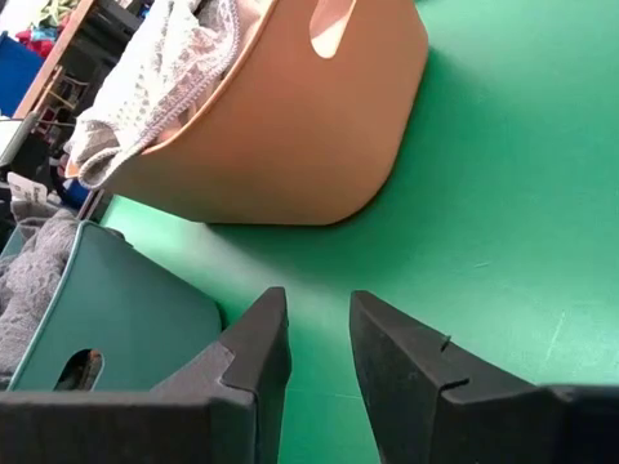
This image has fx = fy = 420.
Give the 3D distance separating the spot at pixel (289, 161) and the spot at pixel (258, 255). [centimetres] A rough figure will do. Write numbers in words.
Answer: Twelve centimetres.
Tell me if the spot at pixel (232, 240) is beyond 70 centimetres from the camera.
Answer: No.
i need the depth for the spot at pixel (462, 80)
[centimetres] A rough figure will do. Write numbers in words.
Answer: Twenty-five centimetres.
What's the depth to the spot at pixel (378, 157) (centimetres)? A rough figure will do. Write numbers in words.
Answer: Twenty-four centimetres.
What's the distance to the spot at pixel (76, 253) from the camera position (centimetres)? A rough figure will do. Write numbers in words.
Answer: Twenty-one centimetres.
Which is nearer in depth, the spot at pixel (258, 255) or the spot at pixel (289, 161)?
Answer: The spot at pixel (289, 161).
